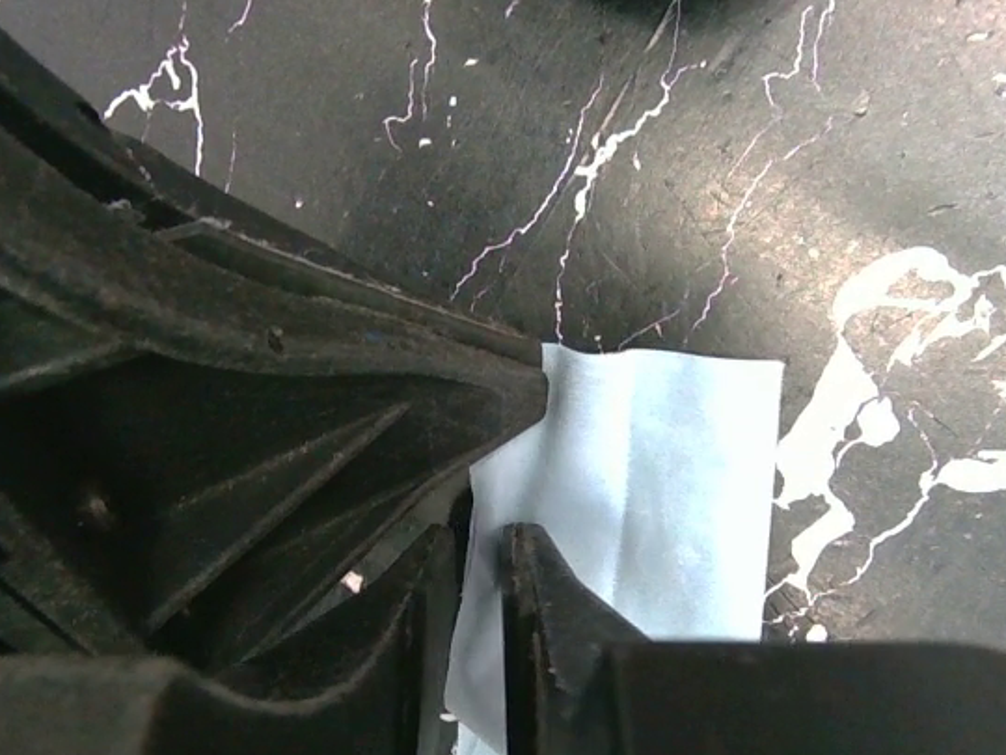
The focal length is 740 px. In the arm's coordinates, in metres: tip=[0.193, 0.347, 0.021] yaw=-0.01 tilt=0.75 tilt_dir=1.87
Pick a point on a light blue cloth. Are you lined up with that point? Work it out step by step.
Light blue cloth: at (641, 470)
Going straight down, the gripper lands at: (484, 530)
Offset right in the image ≈ 0.032 m
Offset up in the image ≈ 0.014 m
Image right, in the arm's axes = (cos(yaw), sin(yaw)) = (cos(-0.01), sin(-0.01)) = (1.000, -0.010)
Image up, in the arm's axes = (-sin(yaw), cos(yaw)) = (0.010, 1.000)
Move = offset right * image right + offset up * image up = 0.032 * (1.000, -0.010) + 0.014 * (0.010, 1.000) = (0.032, 0.014) m
Goal = tip + move = (0.193, 0.347) + (0.032, 0.014) = (0.225, 0.361) m
Length of the move = sqrt(0.032^2 + 0.014^2) = 0.035 m
Lined up (within 0.02 m)? 0.035 >= 0.02, so no
